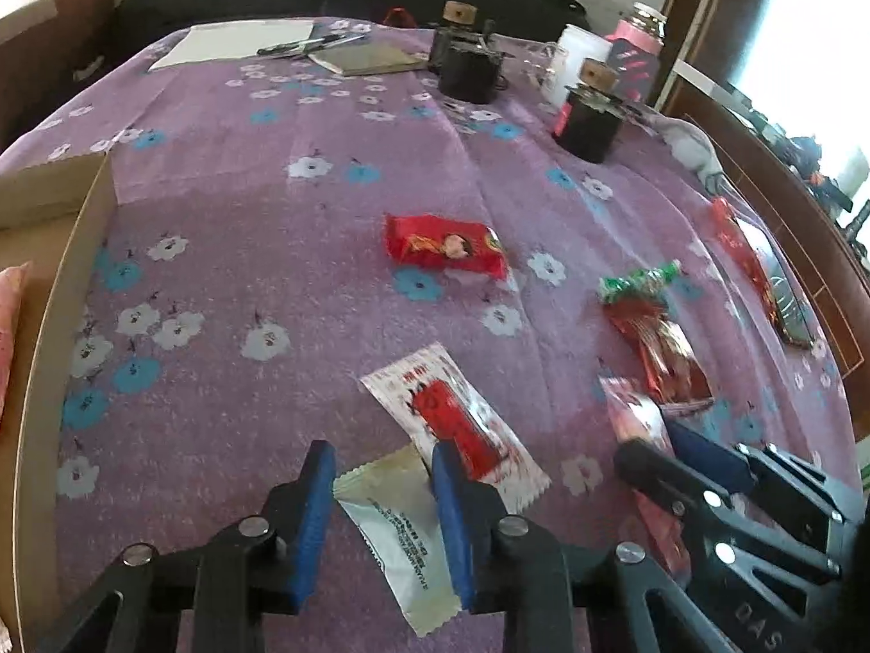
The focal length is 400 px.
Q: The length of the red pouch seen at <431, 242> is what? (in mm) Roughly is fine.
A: close to 57 mm
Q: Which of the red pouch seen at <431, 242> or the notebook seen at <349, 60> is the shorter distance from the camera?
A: Going with the red pouch.
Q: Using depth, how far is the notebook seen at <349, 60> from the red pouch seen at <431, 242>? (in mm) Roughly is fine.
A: Estimated: 310 mm.
